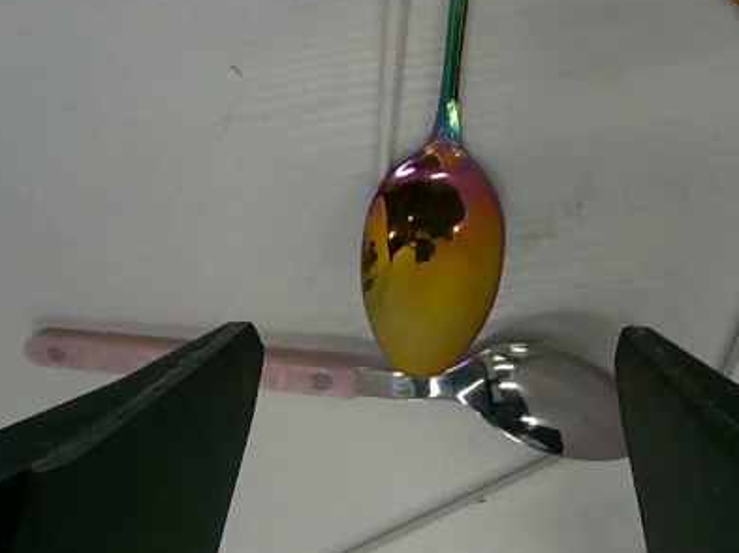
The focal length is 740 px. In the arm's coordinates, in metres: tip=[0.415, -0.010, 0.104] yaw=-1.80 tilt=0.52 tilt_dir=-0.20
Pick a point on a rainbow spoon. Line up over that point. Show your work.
Rainbow spoon: at (433, 256)
Spot straight below the gripper: (447, 239)
Gap right in the image ≈ -0.004 m
Gap up in the image ≈ -0.005 m
Image right, in the arm's axes = (cos(yaw), sin(yaw)) = (cos(-1.80), sin(-1.80)) = (-0.227, -0.974)
Image up, in the arm's axes = (-sin(yaw), cos(yaw)) = (0.974, -0.227)
Move = gap right · image right + gap up · image up = -0.004 · (-0.227, -0.974) + (-0.005) · (0.974, -0.227) = (-0.004, 0.005) m
Target = tip + move = (0.415, -0.010) + (-0.004, 0.005) = (0.411, -0.005) m
Length of the move = √((-0.004)² + 0.005²) = 0.006 m
Already lined up (within 0.02 m)? 0.006 < 0.02, so yes
